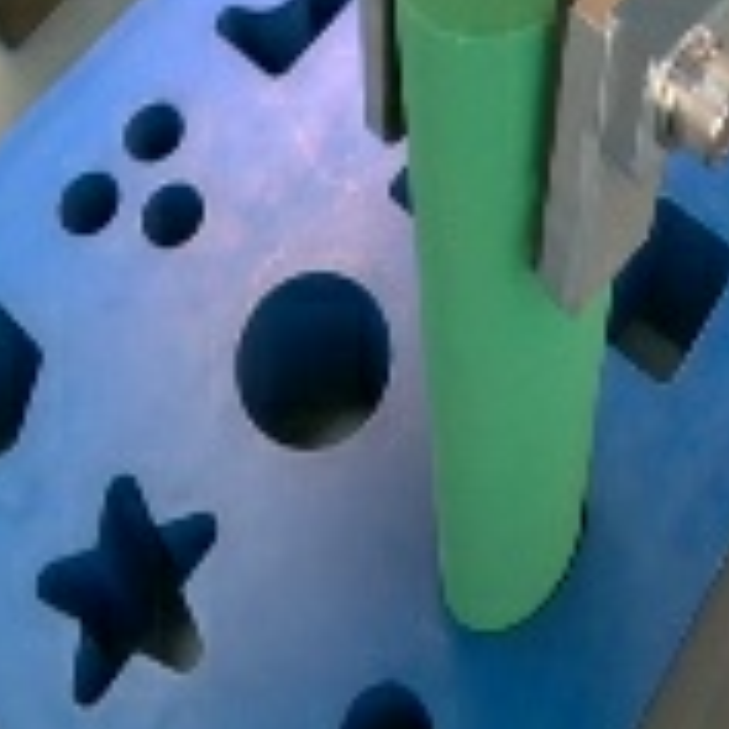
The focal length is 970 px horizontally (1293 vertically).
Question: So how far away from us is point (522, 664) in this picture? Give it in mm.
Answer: 229 mm.

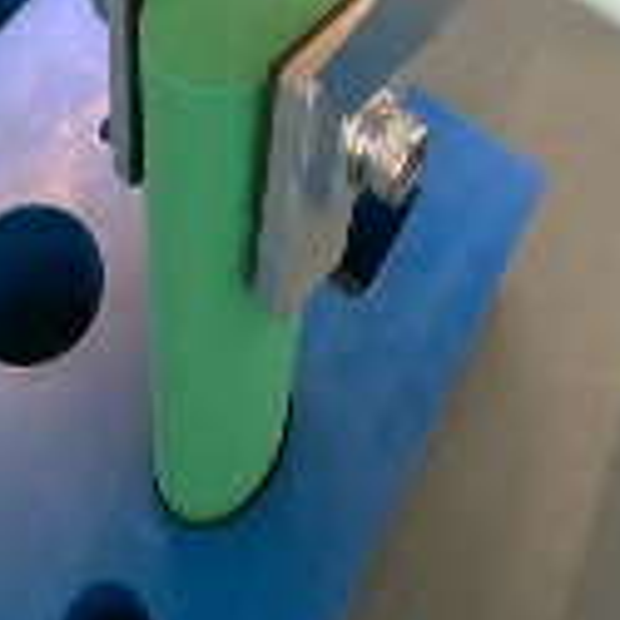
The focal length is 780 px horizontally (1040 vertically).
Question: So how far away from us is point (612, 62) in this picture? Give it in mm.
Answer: 367 mm.

